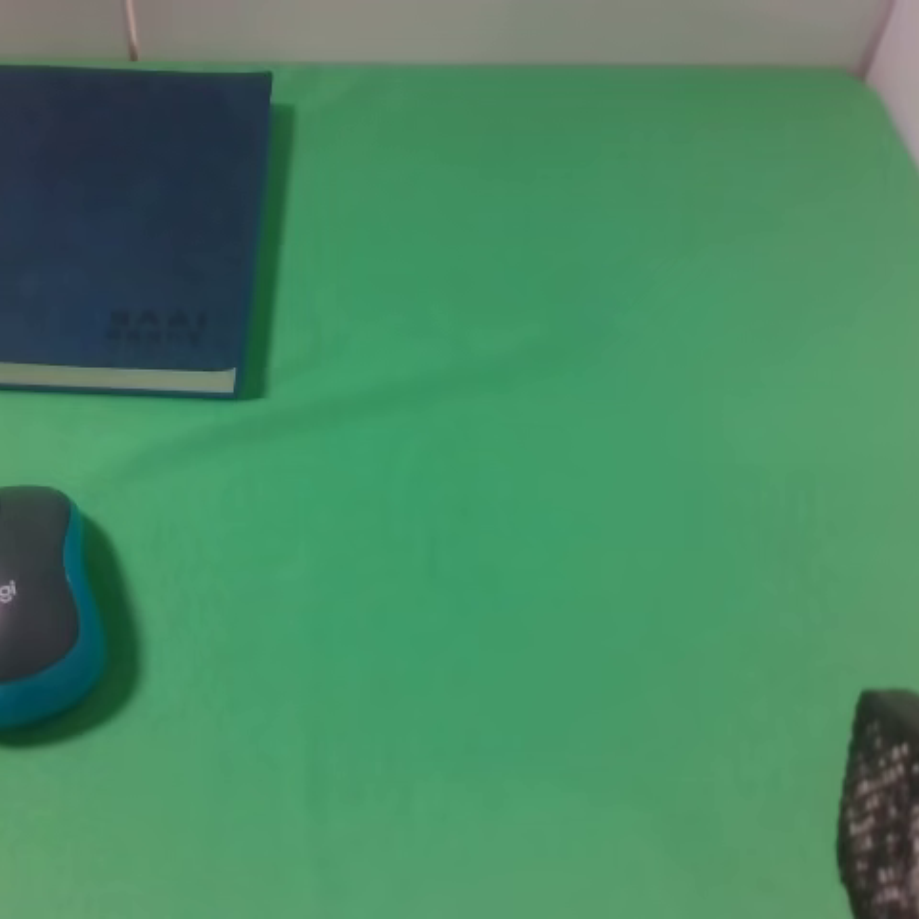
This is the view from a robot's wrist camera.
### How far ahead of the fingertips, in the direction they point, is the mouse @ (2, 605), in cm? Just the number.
23.0

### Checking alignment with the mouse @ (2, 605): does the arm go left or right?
left

